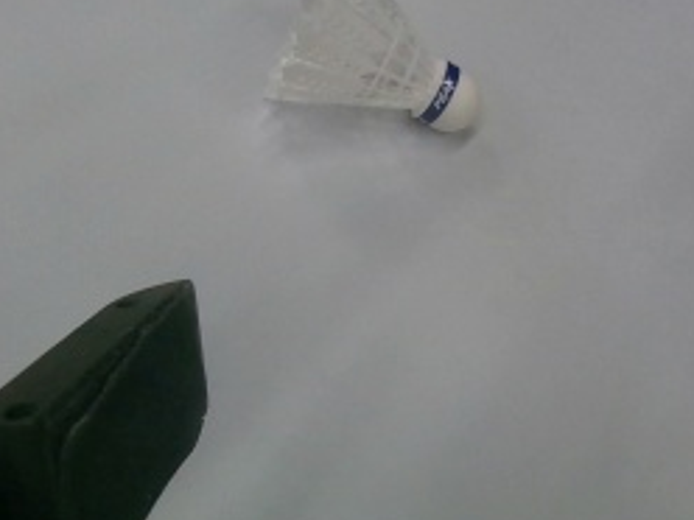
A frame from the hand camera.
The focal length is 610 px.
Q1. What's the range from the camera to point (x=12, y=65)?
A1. 22.5 centimeters

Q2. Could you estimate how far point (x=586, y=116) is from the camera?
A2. 27.0 centimeters

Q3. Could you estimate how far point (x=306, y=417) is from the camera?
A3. 18.6 centimeters

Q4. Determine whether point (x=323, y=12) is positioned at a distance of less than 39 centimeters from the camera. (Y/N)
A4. Y

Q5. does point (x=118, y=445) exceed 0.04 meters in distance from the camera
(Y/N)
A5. Y

